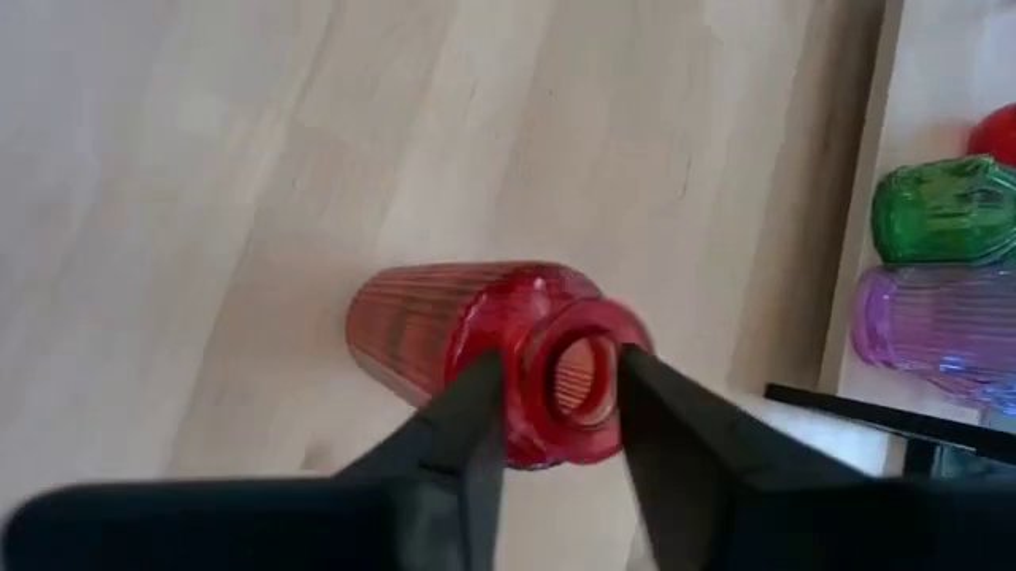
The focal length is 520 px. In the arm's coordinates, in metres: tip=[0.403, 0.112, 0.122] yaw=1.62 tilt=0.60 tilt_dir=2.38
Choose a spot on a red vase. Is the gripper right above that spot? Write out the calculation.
Red vase: pixel (442, 311)
Going straight down, the gripper lands at: (558, 375)
Offset right in the picture ≈ -0.016 m
Offset up in the picture ≈ 0.013 m
Picture right, in the arm's axes = (cos(yaw), sin(yaw)) = (cos(1.62), sin(1.62)) = (-0.049, 0.999)
Picture up, in the arm's axes = (-sin(yaw), cos(yaw)) = (-0.999, -0.049)
Move = offset right × picture right + offset up × picture up = -0.016 × (-0.049, 0.999) + 0.013 × (-0.999, -0.049) = (-0.012, -0.017) m
Goal = tip + move = (0.403, 0.112) + (-0.012, -0.017) = (0.391, 0.095) m
Length of the move = √((-0.012)² + (-0.017)²) = 0.021 m
Lined up (within 0.02 m)? 0.021 ≥ 0.02, so no
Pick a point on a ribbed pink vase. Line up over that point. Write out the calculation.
Ribbed pink vase: pixel (932, 330)
Going straight down, the gripper lands at: (558, 375)
Offset right in the picture ≈ 0.284 m
Offset up in the picture ≈ 0.002 m
Picture right, in the arm's axes = (cos(yaw), sin(yaw)) = (cos(1.62), sin(1.62)) = (-0.049, 0.999)
Picture up, in the arm's axes = (-sin(yaw), cos(yaw)) = (-0.999, -0.049)
Move = offset right × picture right + offset up × picture up = 0.284 × (-0.049, 0.999) + 0.002 × (-0.999, -0.049) = (-0.016, 0.284) m
Goal = tip + move = (0.403, 0.112) + (-0.016, 0.284) = (0.387, 0.396) m
Length of the move = √((-0.016)² + 0.284²) = 0.284 m
Lined up before the move (within 0.02 m)? 0.284 ≥ 0.02, so no
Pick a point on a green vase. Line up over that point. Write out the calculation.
Green vase: pixel (943, 208)
Going straight down, the gripper lands at: (558, 375)
Offset right in the picture ≈ 0.301 m
Offset up in the picture ≈ 0.073 m
Picture right, in the arm's axes = (cos(yaw), sin(yaw)) = (cos(1.62), sin(1.62)) = (-0.049, 0.999)
Picture up, in the arm's axes = (-sin(yaw), cos(yaw)) = (-0.999, -0.049)
Move = offset right × picture right + offset up × picture up = 0.301 × (-0.049, 0.999) + 0.073 × (-0.999, -0.049) = (-0.088, 0.297) m
Goal = tip + move = (0.403, 0.112) + (-0.088, 0.297) = (0.315, 0.409) m
Length of the move = √((-0.088)² + 0.297²) = 0.310 m
Lined up before the move (within 0.02 m)? 0.310 ≥ 0.02, so no
